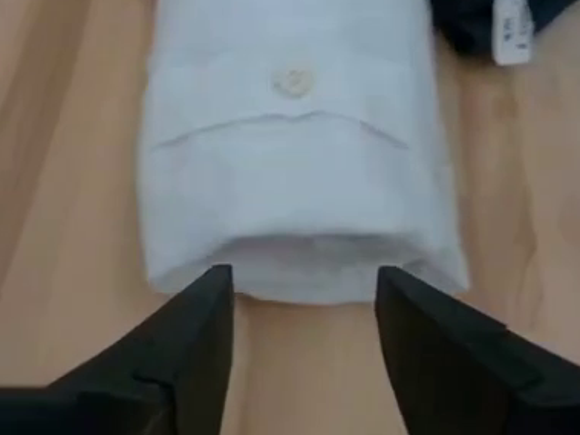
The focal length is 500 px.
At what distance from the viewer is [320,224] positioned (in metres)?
0.172

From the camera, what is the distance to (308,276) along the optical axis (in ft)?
0.730

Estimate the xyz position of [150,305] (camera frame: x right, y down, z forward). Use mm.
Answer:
(-66, 42, 233)

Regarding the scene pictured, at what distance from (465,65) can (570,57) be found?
0.372 ft

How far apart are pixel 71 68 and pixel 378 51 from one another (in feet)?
0.542

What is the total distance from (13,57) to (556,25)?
41.7 cm

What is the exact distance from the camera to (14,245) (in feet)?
0.729

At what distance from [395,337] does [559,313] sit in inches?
10.29

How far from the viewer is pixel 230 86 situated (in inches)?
7.61

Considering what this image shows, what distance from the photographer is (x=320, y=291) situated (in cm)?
24.5

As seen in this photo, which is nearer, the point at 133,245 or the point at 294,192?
the point at 294,192

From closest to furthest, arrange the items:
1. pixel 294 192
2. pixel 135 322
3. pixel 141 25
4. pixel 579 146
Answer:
pixel 294 192 → pixel 135 322 → pixel 141 25 → pixel 579 146

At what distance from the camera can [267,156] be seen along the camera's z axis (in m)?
0.179

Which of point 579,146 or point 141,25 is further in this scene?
point 579,146

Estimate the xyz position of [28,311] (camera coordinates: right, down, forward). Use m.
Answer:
(-0.116, 0.042, 0.215)

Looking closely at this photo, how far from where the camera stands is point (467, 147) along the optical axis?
336 mm

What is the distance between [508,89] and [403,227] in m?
0.246

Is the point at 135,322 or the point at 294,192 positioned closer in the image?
the point at 294,192

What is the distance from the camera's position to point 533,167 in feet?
1.150

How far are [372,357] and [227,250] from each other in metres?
0.122

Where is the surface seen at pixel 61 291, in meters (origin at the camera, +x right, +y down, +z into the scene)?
(-0.104, 0.034, 0.222)

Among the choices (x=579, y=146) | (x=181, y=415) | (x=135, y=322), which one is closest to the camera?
(x=181, y=415)

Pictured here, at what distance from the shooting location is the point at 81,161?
9.73 inches
